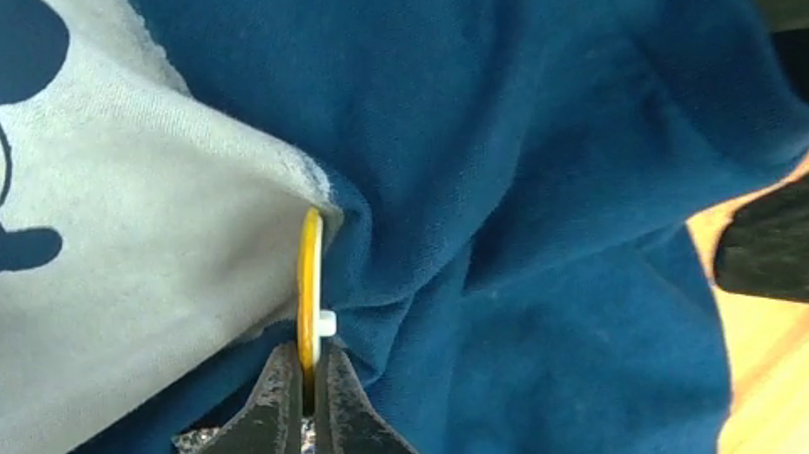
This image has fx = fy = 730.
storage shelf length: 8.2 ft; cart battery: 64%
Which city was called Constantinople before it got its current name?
Istanbul
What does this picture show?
A wrist-camera view of a gripper with a thin yellow and white piece between its jaws, over a crumpled blue and off-white cloth.
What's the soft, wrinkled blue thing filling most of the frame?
A piece of fabric
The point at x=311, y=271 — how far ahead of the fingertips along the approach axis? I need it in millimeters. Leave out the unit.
7
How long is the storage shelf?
8.2 ft
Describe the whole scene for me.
A gripper at the bottom edge is holding a thin yellow and white item seen edge-on, against a rumpled blue cloth. The left side of the cloth is a pale grey-white area with dark blue printed shapes. On the right there's a bright tan surface and some dark objects at the edge.
